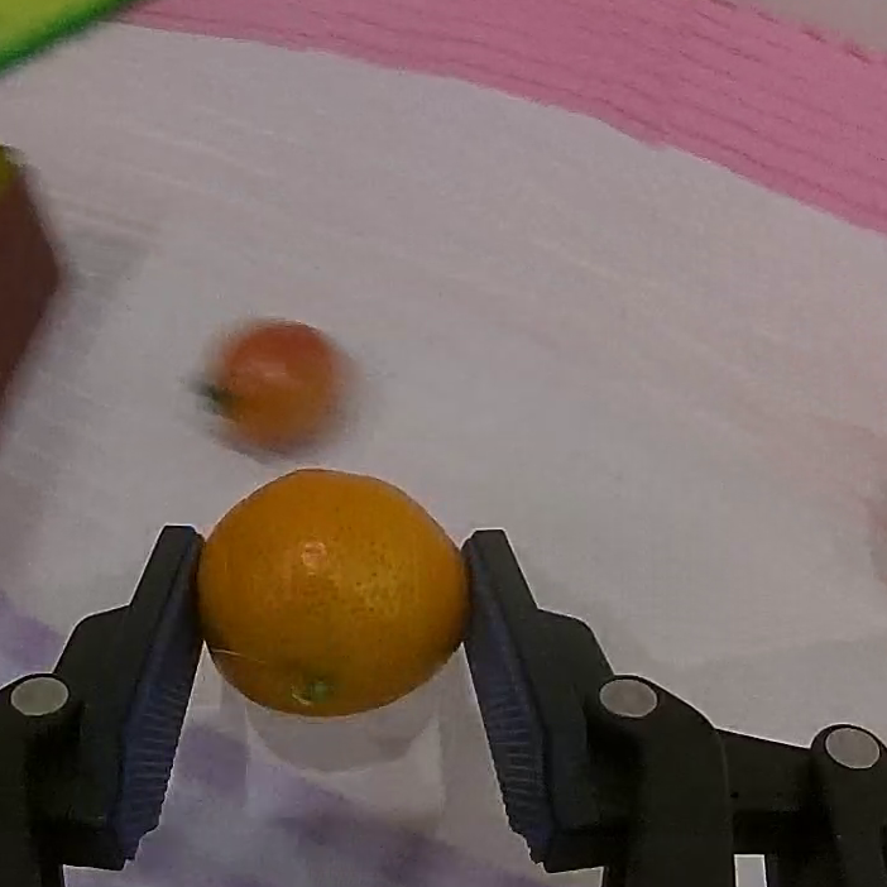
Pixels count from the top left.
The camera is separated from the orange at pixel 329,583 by 9.5 cm.
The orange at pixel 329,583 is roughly 3.7 cm across.
